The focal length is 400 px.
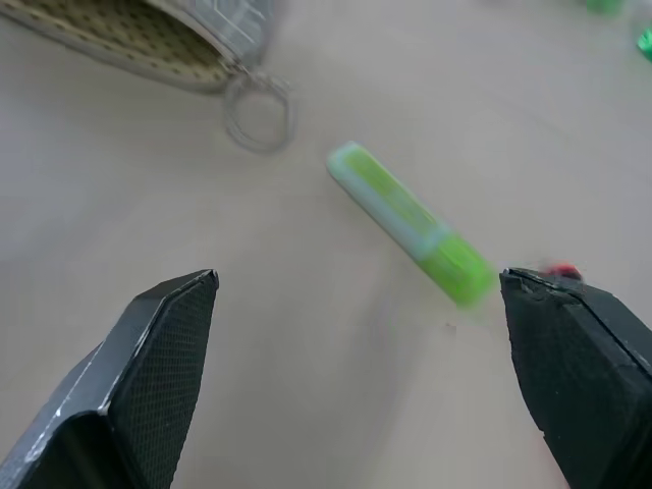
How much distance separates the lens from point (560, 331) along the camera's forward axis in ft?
0.239

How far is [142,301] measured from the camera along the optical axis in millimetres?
75

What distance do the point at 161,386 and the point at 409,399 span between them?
0.115 m

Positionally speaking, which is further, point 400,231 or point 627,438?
point 400,231

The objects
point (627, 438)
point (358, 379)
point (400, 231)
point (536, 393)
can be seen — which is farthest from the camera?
point (400, 231)

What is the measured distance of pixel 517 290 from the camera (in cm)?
9.2

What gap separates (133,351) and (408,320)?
0.481 ft

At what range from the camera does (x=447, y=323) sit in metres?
0.193

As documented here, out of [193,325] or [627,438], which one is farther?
[193,325]

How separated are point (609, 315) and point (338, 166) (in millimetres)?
181

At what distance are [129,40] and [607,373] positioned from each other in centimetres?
26.6

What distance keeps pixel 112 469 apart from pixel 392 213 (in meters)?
0.189

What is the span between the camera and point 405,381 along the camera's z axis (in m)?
0.165

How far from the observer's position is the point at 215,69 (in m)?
0.236

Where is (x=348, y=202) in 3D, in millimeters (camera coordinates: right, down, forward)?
(16, -24, 223)

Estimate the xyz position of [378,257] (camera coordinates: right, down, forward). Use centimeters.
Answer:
(3.0, 0.6, 20.8)

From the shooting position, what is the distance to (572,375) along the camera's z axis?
0.069m

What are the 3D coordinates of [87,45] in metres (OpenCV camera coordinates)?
(-0.135, -0.116, 0.230)

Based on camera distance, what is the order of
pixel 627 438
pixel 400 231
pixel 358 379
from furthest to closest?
1. pixel 400 231
2. pixel 358 379
3. pixel 627 438

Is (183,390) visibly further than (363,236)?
No

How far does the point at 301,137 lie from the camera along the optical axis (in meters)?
0.240

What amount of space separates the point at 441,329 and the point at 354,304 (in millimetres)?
44

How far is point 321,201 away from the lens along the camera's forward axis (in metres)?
0.219
